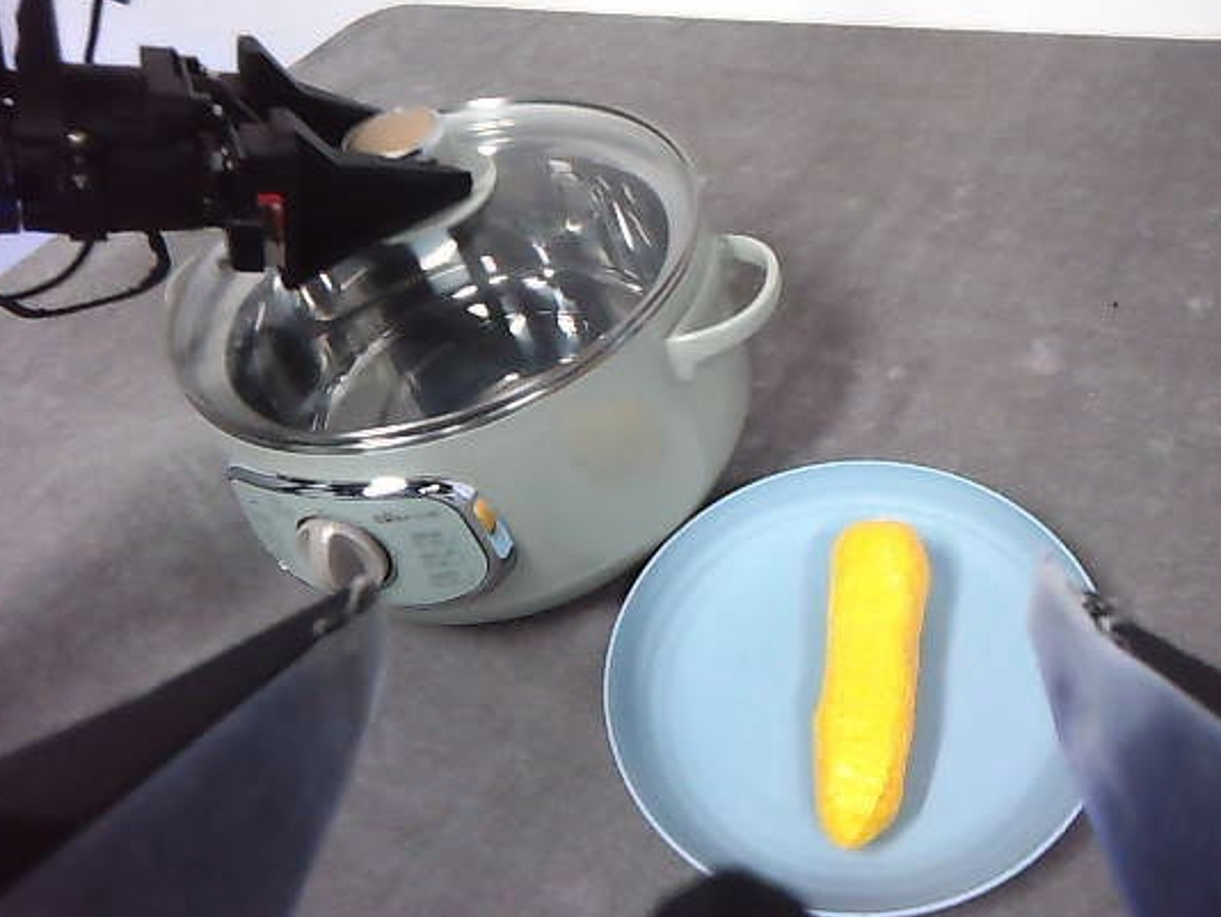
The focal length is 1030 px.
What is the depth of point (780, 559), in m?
0.463
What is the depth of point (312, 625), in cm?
11.1
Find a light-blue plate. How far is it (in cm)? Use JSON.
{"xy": [714, 662], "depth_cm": 43.4}
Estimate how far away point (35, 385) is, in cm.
68.4
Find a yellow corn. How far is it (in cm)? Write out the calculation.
Location: (876, 561)
Endpoints: (851, 847), (885, 520)
Span in the image = √((885 − 851)² + (847 − 520)²) = 329 px
Real span ≈ 12.7 cm
Distance = focal length × real span / span in the image = 1030 × 12.7 / 329 = 39.8 cm
